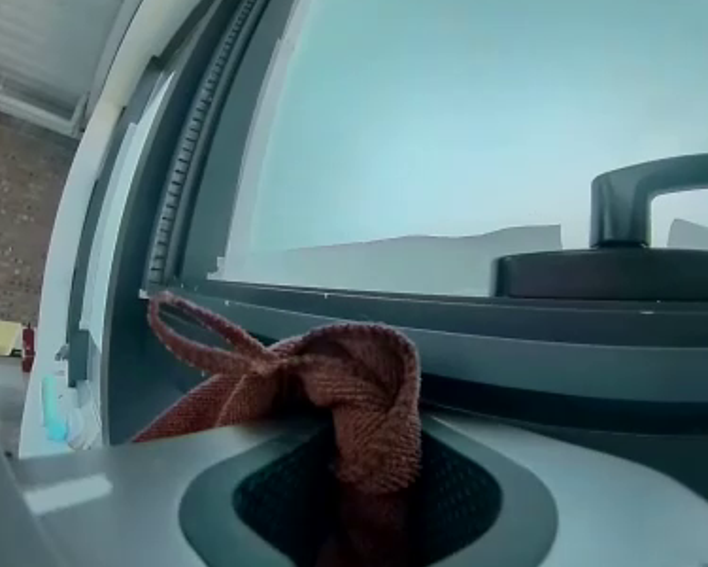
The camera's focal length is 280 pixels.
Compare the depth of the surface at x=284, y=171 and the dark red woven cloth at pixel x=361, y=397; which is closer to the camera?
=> dark red woven cloth at pixel x=361, y=397
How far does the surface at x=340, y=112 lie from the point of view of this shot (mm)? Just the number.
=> 261
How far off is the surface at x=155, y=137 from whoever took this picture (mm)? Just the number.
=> 306
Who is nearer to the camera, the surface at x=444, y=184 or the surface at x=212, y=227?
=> surface at x=444, y=184
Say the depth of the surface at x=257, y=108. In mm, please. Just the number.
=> 364
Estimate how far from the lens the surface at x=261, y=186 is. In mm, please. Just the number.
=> 327
